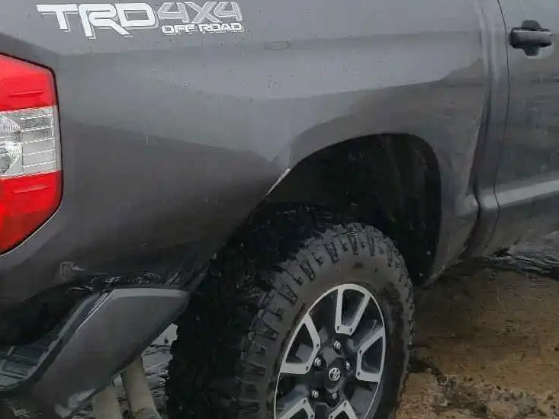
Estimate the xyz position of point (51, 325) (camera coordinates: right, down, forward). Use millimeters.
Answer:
(-508, 257, 2074)

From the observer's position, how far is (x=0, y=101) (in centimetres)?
178

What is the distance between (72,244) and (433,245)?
1433 millimetres

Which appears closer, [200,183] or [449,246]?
[200,183]

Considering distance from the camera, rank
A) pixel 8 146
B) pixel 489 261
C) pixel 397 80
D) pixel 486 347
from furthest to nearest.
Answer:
pixel 489 261 → pixel 486 347 → pixel 397 80 → pixel 8 146

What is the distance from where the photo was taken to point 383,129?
103 inches

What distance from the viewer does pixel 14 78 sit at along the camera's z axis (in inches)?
70.4

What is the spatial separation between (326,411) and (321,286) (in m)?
0.38

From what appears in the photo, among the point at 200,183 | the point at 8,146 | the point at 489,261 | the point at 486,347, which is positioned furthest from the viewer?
the point at 489,261

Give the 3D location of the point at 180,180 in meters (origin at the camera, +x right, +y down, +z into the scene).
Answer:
(-0.23, -0.07, 2.09)

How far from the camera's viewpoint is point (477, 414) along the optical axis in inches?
131

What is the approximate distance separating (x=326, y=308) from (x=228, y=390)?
0.38 meters

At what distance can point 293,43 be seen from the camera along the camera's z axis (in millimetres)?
2334

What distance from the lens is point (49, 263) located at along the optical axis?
192cm

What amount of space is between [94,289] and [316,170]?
1013 mm

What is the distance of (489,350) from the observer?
3.89 m

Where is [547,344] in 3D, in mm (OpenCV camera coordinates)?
(1110, 555, 3980)

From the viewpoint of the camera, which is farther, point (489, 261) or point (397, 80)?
point (489, 261)

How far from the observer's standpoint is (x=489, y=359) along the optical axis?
3794 millimetres

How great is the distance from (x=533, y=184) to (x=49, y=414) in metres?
2.05

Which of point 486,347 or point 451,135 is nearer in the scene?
point 451,135

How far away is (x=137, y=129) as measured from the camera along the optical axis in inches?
78.0

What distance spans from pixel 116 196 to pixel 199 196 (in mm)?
236
